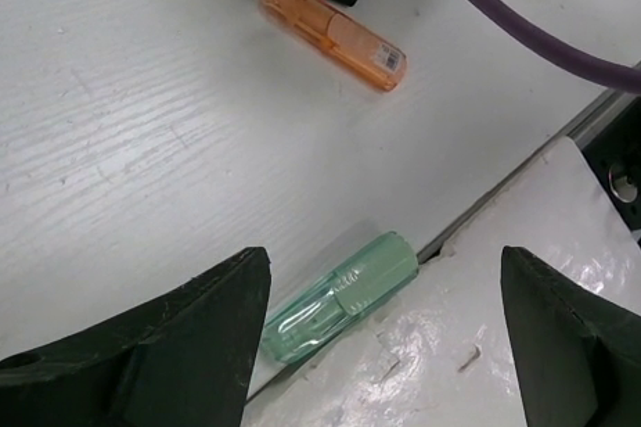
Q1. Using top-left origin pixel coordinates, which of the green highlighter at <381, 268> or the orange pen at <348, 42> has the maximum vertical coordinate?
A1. the green highlighter

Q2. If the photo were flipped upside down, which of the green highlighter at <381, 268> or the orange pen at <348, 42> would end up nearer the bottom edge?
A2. the orange pen

